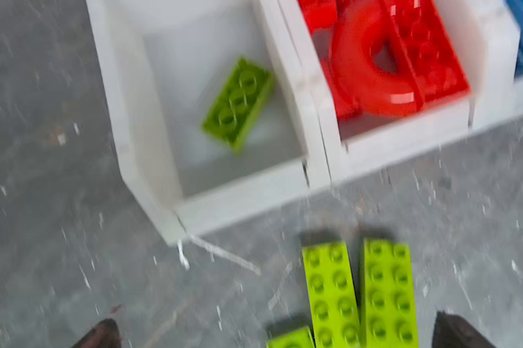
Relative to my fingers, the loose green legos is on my right.
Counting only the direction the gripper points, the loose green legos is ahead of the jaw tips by 107 millimeters.
